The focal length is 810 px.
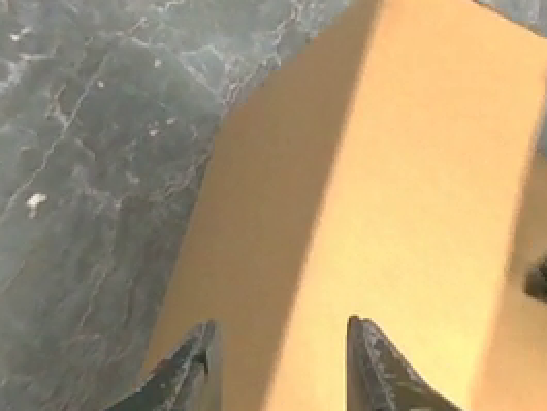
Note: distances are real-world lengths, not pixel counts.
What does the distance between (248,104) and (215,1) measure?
0.276 ft

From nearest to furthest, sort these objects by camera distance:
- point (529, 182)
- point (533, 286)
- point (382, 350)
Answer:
point (382, 350), point (533, 286), point (529, 182)

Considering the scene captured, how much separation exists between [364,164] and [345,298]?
3.8 centimetres

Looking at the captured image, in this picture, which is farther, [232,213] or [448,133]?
[232,213]

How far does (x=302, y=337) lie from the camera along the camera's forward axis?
0.211 metres

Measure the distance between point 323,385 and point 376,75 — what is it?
0.288ft

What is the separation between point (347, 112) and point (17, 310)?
0.198 metres

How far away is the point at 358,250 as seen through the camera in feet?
0.724

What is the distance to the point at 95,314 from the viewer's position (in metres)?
0.368

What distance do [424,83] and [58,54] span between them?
206 millimetres

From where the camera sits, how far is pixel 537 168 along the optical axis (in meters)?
0.481

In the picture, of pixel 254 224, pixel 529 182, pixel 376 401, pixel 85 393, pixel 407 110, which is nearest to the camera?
pixel 376 401

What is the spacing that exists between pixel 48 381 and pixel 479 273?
210 mm

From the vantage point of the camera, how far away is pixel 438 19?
23.9cm

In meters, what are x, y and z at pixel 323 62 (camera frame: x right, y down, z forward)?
(0.016, -0.046, 0.264)

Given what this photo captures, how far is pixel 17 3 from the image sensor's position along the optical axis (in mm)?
374

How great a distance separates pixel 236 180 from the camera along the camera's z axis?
1.077 feet

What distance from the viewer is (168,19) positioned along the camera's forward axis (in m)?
0.402

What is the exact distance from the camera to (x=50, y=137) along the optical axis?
37.1 cm

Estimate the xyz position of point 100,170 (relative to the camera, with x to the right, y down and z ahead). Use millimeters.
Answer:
(-80, -16, 378)

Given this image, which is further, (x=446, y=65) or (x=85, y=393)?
(x=85, y=393)

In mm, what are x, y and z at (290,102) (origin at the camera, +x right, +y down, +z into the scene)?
(6, -36, 289)

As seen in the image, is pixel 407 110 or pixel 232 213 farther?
pixel 232 213
